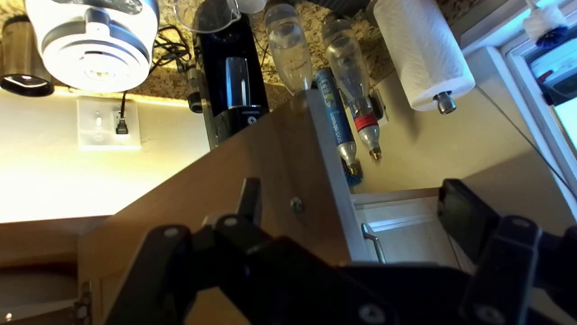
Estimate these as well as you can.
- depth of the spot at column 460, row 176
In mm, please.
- 885 mm.
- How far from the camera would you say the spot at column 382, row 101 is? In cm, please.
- 108.7 cm.
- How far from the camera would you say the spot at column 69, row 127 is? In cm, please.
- 73.8 cm.
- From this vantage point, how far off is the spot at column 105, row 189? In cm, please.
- 73.3 cm.
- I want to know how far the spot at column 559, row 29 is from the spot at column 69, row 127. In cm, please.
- 103.9 cm.
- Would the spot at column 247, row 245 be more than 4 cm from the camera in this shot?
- Yes.
